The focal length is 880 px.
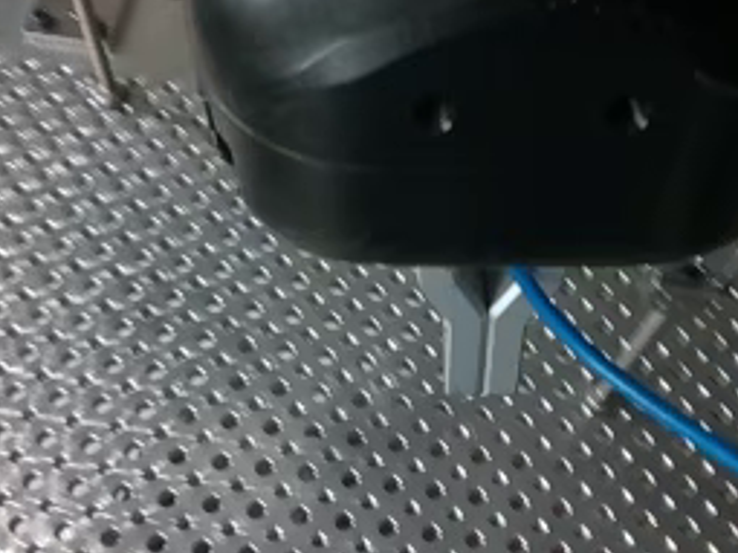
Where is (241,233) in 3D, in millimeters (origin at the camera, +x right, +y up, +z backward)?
(-67, 23, -470)

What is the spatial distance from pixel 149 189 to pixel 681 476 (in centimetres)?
31.0

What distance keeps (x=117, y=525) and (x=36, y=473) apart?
0.046 m

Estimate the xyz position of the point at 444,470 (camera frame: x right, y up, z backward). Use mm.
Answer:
(35, -91, -410)

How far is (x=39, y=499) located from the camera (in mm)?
396

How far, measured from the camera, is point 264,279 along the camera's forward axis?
0.459 metres

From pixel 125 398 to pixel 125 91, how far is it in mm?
187

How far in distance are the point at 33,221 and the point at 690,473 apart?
35.4cm

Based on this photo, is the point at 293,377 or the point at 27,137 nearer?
the point at 293,377

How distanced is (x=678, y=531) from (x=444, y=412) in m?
0.123

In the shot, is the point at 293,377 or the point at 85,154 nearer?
the point at 293,377

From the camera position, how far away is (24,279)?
0.450 m

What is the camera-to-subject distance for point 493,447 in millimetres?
418

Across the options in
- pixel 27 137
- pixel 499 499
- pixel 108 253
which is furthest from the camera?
pixel 27 137

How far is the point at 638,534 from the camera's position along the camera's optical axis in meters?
0.399

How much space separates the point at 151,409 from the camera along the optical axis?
16.59 inches

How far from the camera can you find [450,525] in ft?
1.304

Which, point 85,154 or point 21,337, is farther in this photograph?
point 85,154

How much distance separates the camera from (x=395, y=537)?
1.291ft

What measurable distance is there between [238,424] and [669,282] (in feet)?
0.680

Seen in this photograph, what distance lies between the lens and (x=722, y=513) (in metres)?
0.406

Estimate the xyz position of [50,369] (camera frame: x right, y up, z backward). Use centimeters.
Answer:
(-15.1, -4.4, -42.8)

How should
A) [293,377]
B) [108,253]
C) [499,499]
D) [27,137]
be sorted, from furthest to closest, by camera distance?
[27,137] → [108,253] → [293,377] → [499,499]
